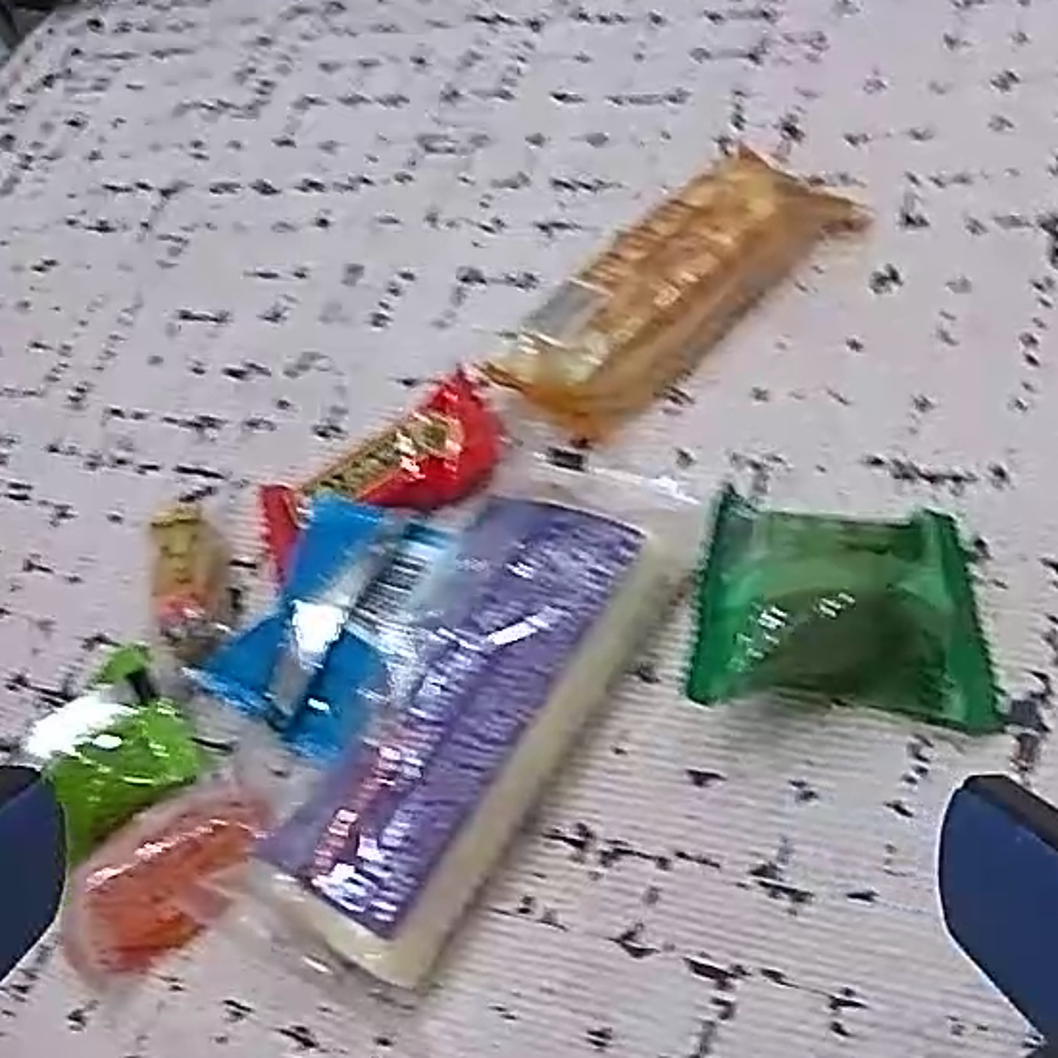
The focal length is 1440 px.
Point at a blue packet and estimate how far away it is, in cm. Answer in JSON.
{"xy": [301, 668], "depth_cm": 33.5}
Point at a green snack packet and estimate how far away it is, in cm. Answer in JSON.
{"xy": [108, 747], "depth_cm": 34.1}
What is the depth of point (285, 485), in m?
0.401
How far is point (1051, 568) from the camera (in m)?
0.280
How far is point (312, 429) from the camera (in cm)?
41.0
